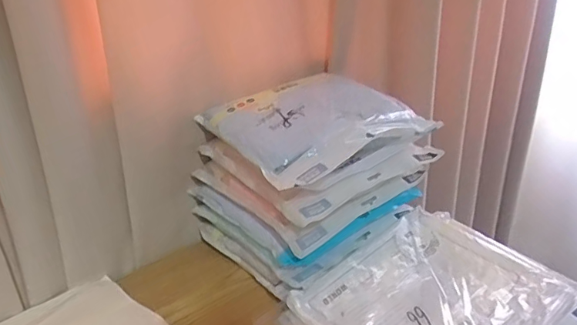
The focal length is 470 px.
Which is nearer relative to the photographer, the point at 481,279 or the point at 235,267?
the point at 481,279

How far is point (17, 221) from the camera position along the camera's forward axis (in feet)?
1.994

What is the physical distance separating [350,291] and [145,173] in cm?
34.9

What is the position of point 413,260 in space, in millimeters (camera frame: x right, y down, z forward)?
(179, 141, 678)

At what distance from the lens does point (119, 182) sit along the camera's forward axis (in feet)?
2.266

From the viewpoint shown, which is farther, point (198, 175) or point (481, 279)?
point (198, 175)

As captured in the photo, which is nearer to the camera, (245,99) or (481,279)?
(481,279)

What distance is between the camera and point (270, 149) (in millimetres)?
624

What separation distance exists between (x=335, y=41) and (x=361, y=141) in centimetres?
32.5

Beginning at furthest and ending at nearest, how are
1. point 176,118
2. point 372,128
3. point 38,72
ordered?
point 176,118 → point 372,128 → point 38,72

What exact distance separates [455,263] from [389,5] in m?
0.465

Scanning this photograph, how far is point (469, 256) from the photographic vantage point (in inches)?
27.08

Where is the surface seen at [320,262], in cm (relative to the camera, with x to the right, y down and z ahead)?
(4.6, 14.6, 69.4)

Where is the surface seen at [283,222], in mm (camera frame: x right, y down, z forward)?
(-6, 81, 635)

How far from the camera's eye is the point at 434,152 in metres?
0.734

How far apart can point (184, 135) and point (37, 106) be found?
224mm

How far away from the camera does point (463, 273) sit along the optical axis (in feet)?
2.168

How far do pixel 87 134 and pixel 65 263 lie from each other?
20.3cm

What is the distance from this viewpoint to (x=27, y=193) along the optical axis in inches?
23.66

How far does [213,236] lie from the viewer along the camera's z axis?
0.806m

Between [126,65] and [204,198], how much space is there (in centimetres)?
25.7

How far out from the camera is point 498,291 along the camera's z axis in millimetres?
624

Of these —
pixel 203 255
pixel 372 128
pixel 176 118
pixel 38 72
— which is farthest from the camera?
pixel 203 255
